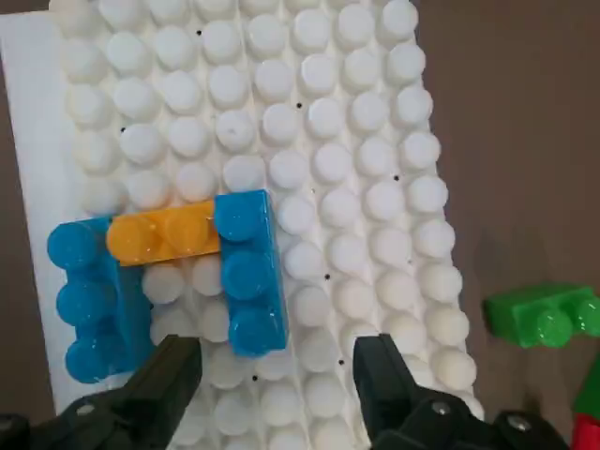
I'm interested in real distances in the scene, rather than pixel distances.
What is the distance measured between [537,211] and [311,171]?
0.196m

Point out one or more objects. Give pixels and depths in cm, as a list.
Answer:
- yellow block (165, 235): 19.7 cm

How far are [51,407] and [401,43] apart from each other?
1.189 ft

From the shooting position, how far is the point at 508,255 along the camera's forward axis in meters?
0.296

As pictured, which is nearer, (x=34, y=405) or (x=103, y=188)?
(x=103, y=188)

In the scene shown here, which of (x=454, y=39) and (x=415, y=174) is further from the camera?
(x=454, y=39)

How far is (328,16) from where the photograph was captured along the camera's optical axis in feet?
0.836

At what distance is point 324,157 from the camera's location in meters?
0.248

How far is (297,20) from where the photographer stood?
24.8 cm

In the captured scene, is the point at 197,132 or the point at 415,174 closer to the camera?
the point at 197,132

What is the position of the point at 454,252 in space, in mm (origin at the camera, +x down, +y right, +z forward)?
(19, 122, 292)

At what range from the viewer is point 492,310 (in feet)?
0.938

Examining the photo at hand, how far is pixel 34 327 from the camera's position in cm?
25.9

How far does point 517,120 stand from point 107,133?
1.042 feet

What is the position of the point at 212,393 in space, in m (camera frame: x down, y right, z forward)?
(0.111, -0.061, 0.243)

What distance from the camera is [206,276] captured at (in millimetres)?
240

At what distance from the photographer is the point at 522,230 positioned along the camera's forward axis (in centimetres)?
29.7

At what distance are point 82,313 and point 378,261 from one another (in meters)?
0.184
